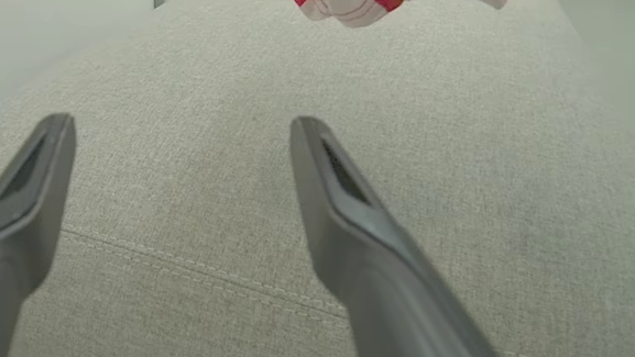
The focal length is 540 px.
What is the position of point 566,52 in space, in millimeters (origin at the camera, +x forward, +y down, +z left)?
(557, -119, -224)

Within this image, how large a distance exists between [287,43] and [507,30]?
233 mm

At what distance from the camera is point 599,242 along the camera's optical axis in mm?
334

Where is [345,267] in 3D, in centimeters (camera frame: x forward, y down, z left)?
(8.5, 1.3, -0.4)

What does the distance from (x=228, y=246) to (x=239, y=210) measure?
2.4 centimetres

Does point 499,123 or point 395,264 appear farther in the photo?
point 499,123

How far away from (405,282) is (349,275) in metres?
0.011

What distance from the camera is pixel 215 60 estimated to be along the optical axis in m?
0.467

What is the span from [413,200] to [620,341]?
0.111 meters

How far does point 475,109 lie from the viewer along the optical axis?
43.1 cm

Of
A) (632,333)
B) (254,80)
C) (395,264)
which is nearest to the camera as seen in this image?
(395,264)

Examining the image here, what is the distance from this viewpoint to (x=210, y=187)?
1.101 feet

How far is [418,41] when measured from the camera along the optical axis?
0.539m

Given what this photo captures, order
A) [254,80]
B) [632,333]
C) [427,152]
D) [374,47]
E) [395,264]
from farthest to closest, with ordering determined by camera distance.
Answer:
[374,47]
[254,80]
[427,152]
[632,333]
[395,264]

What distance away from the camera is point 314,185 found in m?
0.092

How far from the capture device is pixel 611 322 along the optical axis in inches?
11.96

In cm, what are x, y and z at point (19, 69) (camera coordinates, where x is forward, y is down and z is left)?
(79.6, -17.4, 48.2)

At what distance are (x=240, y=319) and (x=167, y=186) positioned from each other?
93 millimetres

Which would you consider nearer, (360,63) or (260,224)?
(260,224)

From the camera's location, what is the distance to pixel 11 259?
71mm

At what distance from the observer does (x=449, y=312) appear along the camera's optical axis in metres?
0.073

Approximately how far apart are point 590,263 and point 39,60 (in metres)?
0.839

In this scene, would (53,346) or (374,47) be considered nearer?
(53,346)
